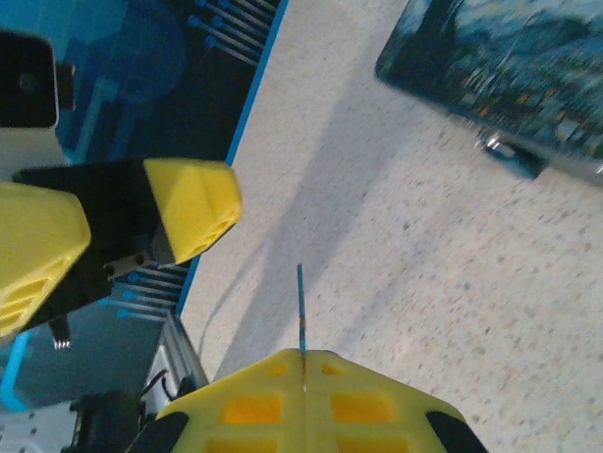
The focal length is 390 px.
depth at the surface at column 567, row 412:
7.0 inches.
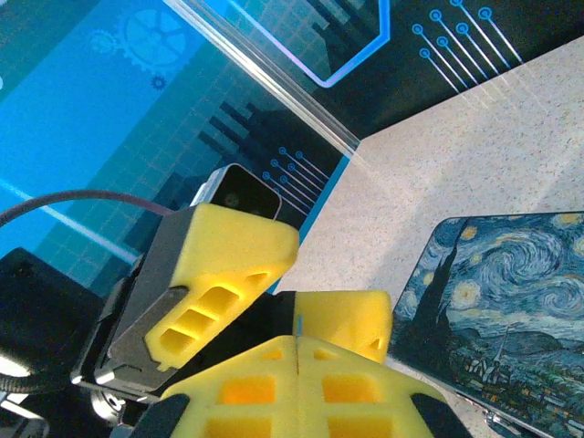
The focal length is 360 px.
depth at the surface at column 556, row 143:
14.2 inches.
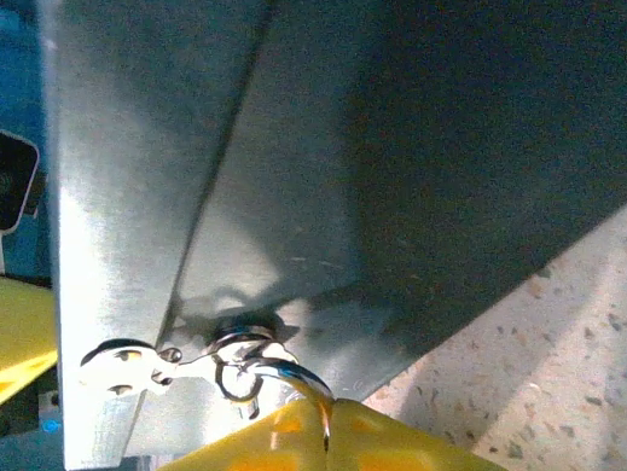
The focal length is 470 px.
depth at the surface at column 203, row 469:
2.6 inches.
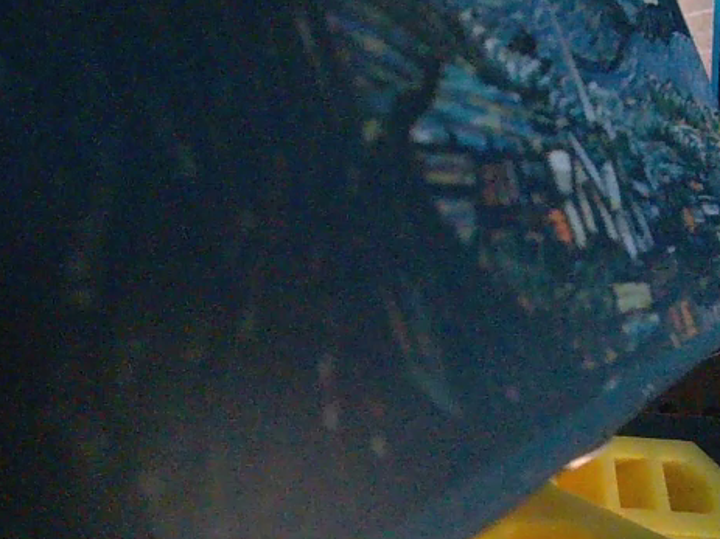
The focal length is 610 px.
depth at the surface at column 604, row 292:
2.8 inches.
